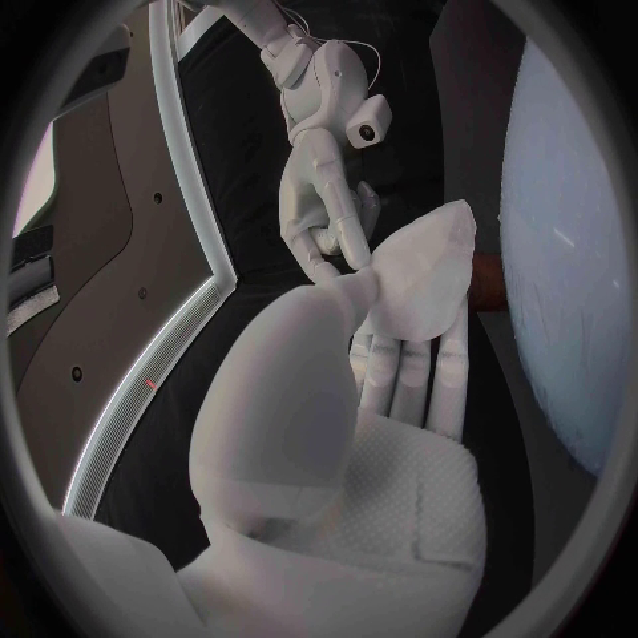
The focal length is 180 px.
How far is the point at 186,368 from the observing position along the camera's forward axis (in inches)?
39.67

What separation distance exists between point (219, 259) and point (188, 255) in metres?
0.295

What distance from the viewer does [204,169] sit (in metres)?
1.087

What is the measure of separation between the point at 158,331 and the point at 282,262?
1031 mm

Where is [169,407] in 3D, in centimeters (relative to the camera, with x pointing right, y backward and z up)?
(-93.4, -82.6, -43.6)

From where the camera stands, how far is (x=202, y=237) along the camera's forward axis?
3.994ft

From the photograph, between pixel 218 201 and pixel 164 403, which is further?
pixel 218 201

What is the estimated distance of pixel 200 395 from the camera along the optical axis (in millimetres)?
835

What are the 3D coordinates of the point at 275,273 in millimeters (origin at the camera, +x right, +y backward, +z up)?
(-372, -1447, 310)

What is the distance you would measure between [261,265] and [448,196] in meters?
1.370

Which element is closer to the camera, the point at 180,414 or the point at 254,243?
the point at 180,414

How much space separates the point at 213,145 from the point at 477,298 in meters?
1.636

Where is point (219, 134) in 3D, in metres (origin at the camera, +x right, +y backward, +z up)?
(-0.719, -0.904, 1.059)

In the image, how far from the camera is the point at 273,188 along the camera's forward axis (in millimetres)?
1067

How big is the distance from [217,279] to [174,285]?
38.1 centimetres

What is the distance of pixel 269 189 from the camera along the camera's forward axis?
1.078m

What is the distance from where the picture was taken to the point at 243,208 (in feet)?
3.956

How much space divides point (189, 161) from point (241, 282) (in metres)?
0.979

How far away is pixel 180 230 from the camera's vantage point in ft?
3.410

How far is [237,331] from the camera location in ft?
3.550

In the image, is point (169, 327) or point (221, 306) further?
point (221, 306)
